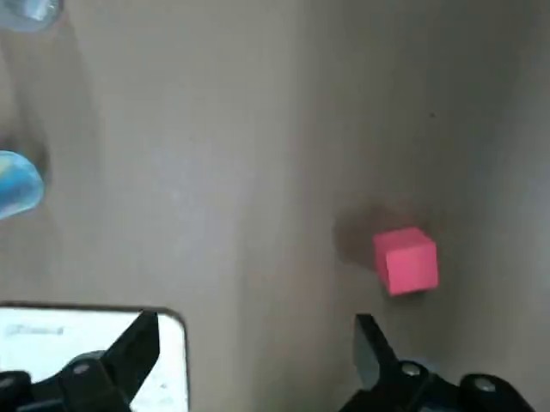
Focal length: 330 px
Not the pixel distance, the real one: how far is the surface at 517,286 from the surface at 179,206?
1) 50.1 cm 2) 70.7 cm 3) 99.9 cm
1) 50.1 cm
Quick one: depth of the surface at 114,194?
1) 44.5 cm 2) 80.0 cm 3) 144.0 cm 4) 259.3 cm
1) 44.5 cm
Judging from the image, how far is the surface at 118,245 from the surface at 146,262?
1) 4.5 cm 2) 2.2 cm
1) 4.5 cm
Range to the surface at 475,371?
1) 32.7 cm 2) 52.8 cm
2) 52.8 cm
